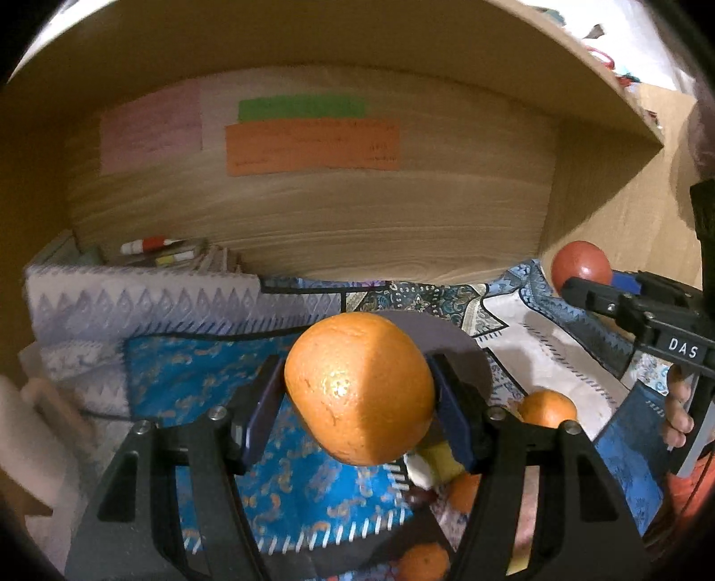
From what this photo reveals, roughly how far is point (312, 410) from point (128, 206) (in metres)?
0.34

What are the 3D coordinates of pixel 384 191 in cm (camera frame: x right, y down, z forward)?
(3.4, -12.2, 33.2)

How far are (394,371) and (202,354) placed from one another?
0.21m

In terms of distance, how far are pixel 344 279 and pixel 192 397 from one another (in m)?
0.25

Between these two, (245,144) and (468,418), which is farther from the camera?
(245,144)

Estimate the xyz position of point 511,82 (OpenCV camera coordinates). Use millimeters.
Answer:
(168, -226, 203)

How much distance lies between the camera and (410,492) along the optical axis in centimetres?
17.0

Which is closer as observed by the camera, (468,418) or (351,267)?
(468,418)

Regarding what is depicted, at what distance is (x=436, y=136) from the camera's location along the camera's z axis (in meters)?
0.31

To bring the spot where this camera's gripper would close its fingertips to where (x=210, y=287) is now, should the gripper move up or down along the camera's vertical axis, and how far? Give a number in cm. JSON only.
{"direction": "up", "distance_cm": 3.5}

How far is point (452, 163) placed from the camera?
0.33 m

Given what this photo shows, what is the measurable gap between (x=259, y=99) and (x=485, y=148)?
30.5cm

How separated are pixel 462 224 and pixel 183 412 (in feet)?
1.43

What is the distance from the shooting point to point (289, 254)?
34.3 cm

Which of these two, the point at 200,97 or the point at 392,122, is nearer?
the point at 200,97

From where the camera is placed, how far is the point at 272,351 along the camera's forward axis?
0.925ft

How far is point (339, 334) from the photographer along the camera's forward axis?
0.303 feet

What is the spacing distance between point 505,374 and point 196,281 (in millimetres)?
345

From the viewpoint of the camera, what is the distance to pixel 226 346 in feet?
0.76

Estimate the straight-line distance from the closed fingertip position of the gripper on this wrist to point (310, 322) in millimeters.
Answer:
217

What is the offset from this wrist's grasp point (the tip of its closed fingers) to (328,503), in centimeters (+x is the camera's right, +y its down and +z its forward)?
(-2.3, 13.5, 3.6)

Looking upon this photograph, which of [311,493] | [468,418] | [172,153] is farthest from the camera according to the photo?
[172,153]

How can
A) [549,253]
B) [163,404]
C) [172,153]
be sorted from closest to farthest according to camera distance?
[163,404], [172,153], [549,253]

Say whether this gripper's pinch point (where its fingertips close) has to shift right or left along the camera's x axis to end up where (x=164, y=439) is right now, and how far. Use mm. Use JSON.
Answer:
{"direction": "left", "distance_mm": 56}

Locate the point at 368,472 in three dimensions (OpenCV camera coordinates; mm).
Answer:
(9, 156, 195)

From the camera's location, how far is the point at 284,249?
1.107ft

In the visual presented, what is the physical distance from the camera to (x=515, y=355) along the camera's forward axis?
0.32m
